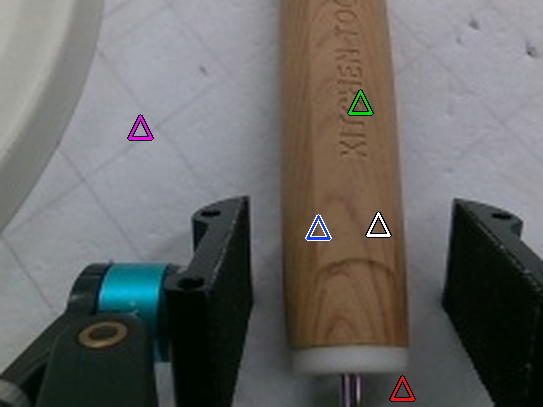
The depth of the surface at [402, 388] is 0.102 m.
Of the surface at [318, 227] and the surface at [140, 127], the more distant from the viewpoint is the surface at [140, 127].
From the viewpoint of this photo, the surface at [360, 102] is 0.088 m away.
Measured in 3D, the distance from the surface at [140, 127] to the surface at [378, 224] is 0.063 m.
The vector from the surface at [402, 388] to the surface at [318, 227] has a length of 0.041 m.
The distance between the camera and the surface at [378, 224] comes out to 0.082 m.
